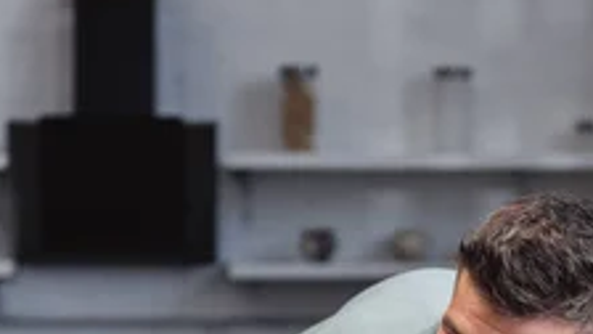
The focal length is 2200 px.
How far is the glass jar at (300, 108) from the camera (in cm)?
654.3
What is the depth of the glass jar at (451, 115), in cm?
664.5
